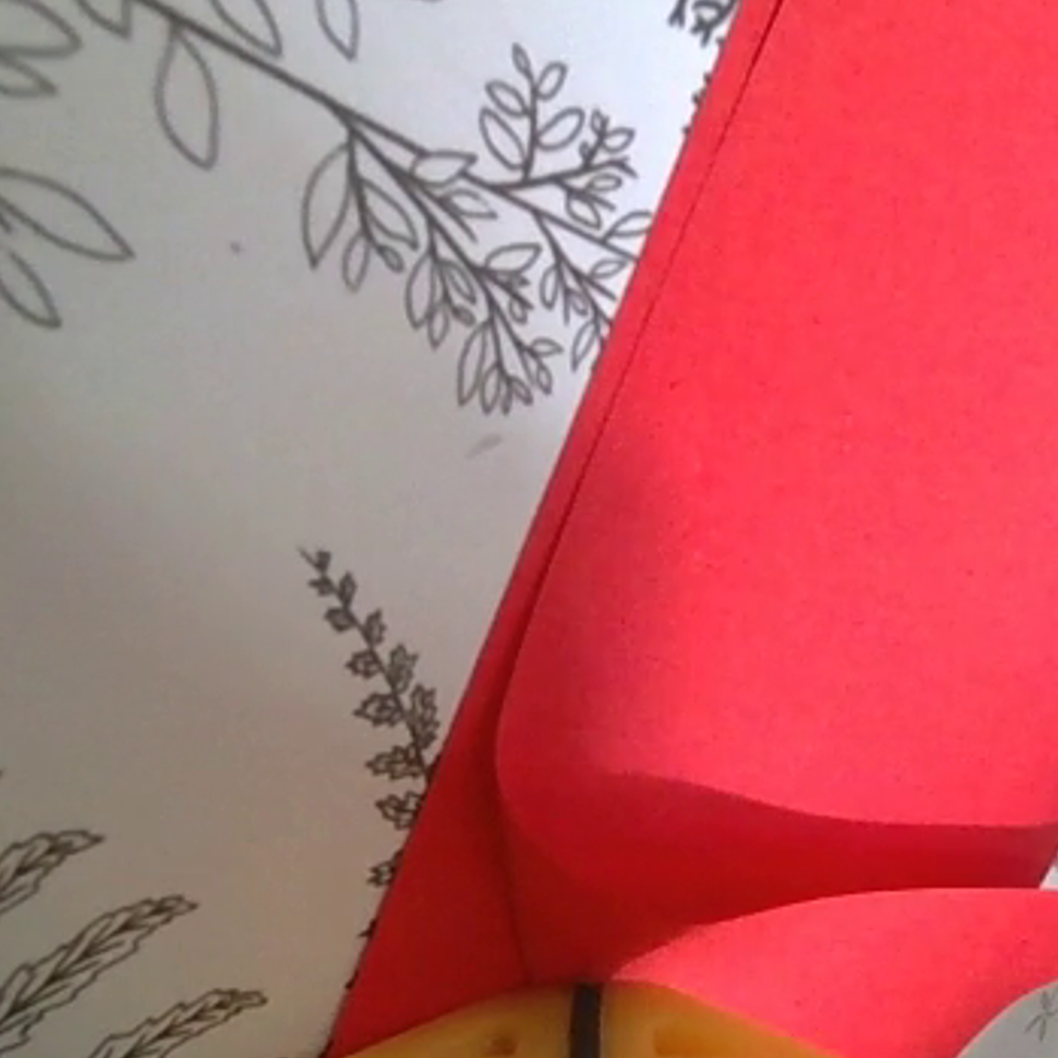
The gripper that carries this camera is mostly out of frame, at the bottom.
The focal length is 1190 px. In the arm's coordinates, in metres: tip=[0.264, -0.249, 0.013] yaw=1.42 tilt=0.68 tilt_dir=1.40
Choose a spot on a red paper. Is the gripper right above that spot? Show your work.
Red paper: at (1056, 174)
Where the gripper would land: (566, 1019)
Offset right in the picture ≈ 0.050 m
Offset up in the picture ≈ 0.060 m
Picture right, in the arm's axes = (cos(yaw), sin(yaw)) = (cos(1.42), sin(1.42)) = (0.150, 0.989)
Picture up, in the arm's axes = (-sin(yaw), cos(yaw)) = (-0.989, 0.150)
Move = offset right * picture right + offset up * picture up = 0.050 * (0.150, 0.989) + 0.060 * (-0.989, 0.150) = (-0.052, 0.058) m
Goal = tip + move = (0.264, -0.249) + (-0.052, 0.058) = (0.212, -0.191) m
Length of the move = sqrt((-0.052)^2 + 0.058^2) = 0.078 m
Lined up (within 0.02 m)? 0.078 >= 0.02, so no
